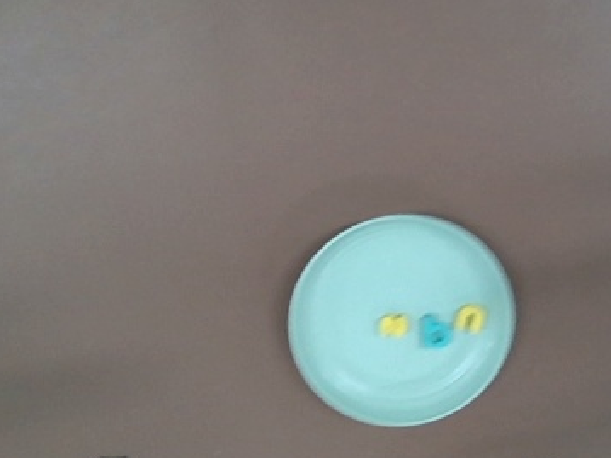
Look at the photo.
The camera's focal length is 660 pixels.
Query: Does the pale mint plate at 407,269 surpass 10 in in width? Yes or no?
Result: no
